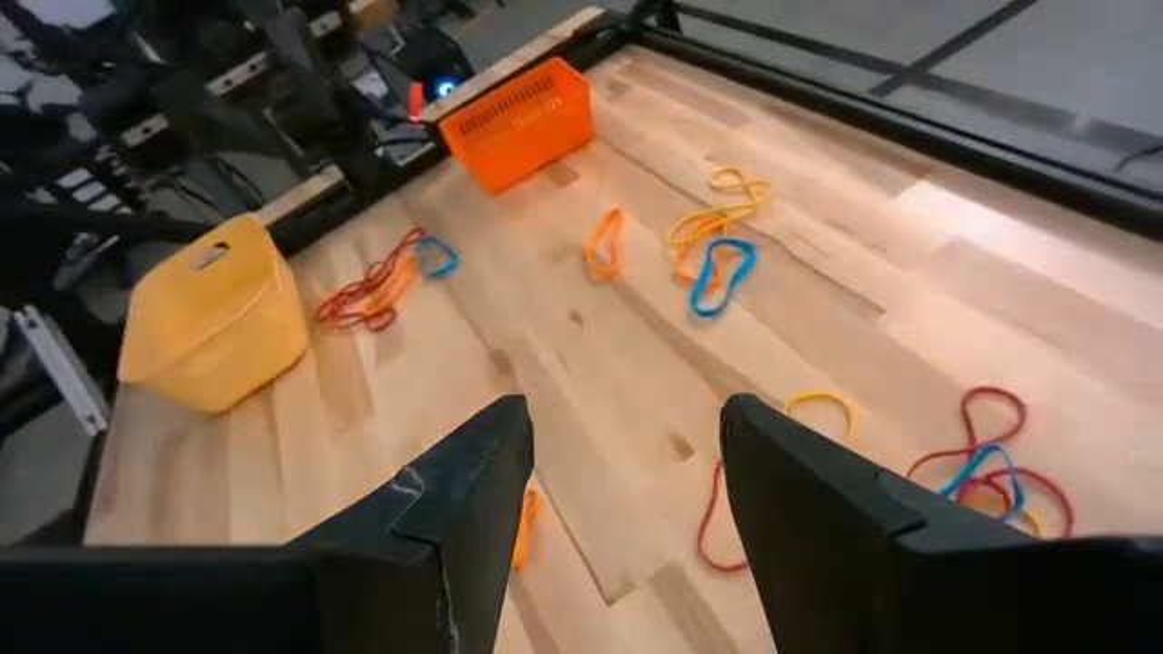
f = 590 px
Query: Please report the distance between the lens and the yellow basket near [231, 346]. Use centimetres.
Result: 50 cm
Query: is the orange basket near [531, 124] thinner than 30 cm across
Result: yes
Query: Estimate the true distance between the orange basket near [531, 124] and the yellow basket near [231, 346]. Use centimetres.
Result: 34 cm
